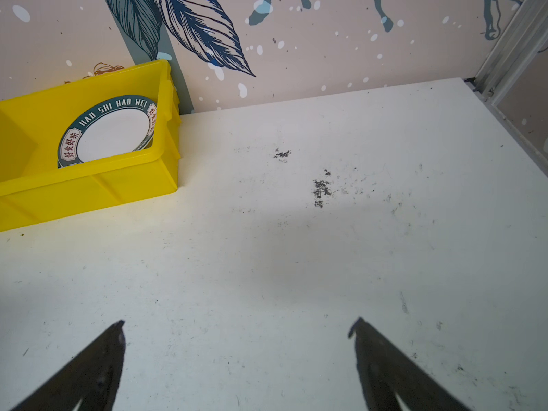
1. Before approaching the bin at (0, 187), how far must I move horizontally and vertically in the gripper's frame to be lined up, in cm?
The alignment correction needed for the bin at (0, 187) in the tool frame is 32.1 centimetres to the left and 3.6 centimetres down.
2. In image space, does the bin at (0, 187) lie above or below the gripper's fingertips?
The bin at (0, 187) appears above the gripper's fingertips in the photo.
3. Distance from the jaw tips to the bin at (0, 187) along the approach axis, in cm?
The remaining forward travel before the fingers are even with the bin at (0, 187) is 22.8 centimetres.
